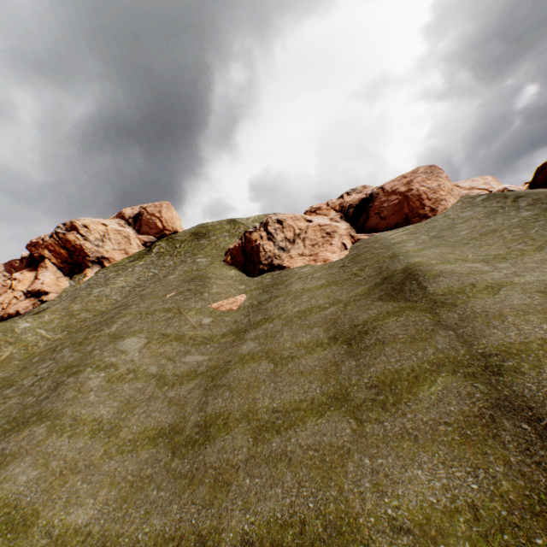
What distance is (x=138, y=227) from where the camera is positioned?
182 feet

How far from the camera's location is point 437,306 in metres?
9.42

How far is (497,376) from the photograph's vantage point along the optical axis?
20.3 ft

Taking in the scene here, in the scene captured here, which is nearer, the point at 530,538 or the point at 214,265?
the point at 530,538

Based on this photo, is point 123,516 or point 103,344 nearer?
point 123,516

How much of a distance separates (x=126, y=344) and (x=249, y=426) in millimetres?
12010

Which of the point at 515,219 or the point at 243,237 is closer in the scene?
the point at 515,219

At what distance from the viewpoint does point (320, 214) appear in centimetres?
4900

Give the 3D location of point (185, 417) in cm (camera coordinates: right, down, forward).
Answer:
(-325, 535, 1016)

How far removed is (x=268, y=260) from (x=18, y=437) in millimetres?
20148

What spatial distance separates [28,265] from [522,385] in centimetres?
6388

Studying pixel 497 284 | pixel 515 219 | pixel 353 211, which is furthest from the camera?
pixel 353 211

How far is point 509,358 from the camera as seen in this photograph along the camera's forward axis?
254 inches

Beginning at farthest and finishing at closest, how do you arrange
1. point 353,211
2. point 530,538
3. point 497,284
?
point 353,211 > point 497,284 > point 530,538

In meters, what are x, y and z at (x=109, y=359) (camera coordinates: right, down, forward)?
(-9.33, 4.90, 15.59)

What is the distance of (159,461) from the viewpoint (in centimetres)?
872

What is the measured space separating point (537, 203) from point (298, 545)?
18.9 m

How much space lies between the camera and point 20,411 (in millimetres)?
13320

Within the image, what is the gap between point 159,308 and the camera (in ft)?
72.2

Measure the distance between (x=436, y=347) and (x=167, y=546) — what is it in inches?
327

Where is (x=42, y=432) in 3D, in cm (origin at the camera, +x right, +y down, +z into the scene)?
(-943, 647, 1116)

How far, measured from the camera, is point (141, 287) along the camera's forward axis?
1316 inches

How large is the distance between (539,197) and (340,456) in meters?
17.9
